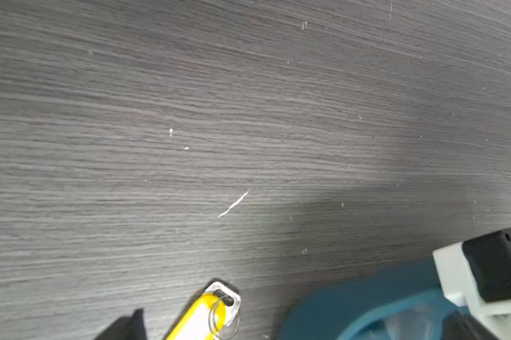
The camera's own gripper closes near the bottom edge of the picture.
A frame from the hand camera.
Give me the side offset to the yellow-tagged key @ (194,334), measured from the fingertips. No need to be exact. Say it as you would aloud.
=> Fifty-four millimetres to the left
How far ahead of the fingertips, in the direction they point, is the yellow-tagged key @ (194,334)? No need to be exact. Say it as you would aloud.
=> Sixty-eight millimetres
